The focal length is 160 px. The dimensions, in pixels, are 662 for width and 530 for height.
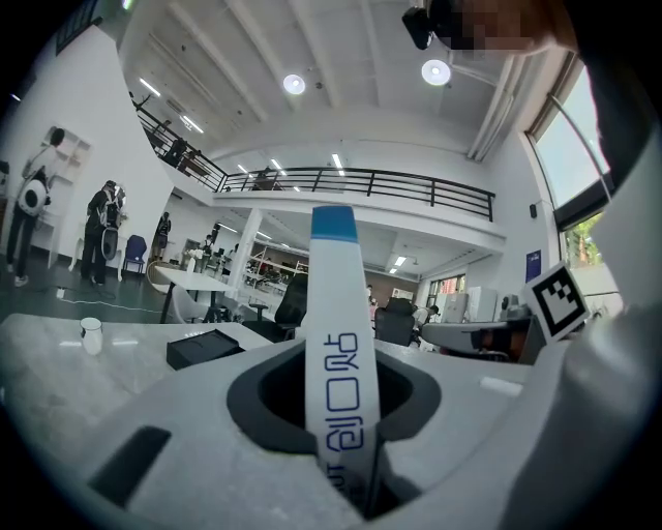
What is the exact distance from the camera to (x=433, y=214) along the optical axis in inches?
98.04

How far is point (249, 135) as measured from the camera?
5.019 m

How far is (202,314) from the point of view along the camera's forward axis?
1.098 m

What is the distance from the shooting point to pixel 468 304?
2.533m

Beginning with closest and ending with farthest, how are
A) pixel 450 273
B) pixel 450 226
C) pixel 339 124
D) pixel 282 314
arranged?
pixel 282 314
pixel 450 226
pixel 339 124
pixel 450 273

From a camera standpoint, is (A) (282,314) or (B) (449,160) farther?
(B) (449,160)

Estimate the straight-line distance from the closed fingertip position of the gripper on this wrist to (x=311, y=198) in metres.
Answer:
3.434

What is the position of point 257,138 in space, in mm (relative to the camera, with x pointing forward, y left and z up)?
(4888, 2909, 4874)

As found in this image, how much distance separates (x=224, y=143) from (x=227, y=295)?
7.245m

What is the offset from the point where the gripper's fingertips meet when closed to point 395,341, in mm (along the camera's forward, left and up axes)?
(1450, -714, -835)

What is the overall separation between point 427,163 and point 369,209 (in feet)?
7.587

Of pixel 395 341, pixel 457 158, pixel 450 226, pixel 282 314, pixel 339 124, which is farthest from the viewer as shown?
pixel 339 124

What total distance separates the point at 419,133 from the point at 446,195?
213.1 centimetres

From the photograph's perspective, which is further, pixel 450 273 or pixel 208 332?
pixel 450 273

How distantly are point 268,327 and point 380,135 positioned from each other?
5.187 meters

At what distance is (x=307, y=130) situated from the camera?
4.256 m

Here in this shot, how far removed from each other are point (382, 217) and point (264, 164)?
7024 millimetres

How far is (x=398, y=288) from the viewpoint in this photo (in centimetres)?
770.8

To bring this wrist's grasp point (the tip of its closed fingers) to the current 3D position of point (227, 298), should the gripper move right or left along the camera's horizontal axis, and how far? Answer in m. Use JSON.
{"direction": "left", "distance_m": 2.610}

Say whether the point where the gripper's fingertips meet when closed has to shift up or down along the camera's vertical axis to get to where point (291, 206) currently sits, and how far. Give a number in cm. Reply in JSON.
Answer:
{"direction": "up", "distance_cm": 133.0}

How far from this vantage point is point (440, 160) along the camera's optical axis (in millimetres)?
3130

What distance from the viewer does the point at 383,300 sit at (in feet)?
25.804

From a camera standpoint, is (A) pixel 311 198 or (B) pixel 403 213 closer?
(B) pixel 403 213

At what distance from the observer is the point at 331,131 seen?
4.013m

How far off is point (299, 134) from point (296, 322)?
5.671m

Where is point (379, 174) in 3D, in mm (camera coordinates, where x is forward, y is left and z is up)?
(3348, -1146, 2069)

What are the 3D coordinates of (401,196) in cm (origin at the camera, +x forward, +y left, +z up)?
(295.8, -147.9, 136.3)
